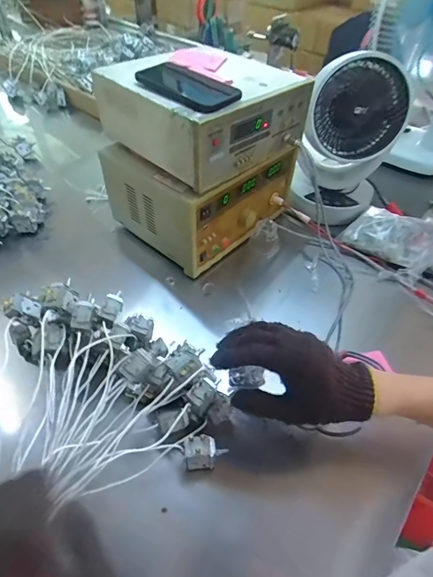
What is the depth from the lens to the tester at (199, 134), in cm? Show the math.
Opposite edges: (93, 76), (302, 135)
Real size parallel to the image plane ≈ 38.0 cm
Apparent size = √((302 − 93)² + (135 − 76)²) = 217 px
Focal length ≈ 340 px
Distance = focal length × real size / apparent size = 340 × 38.0 / 217 = 59.5 cm
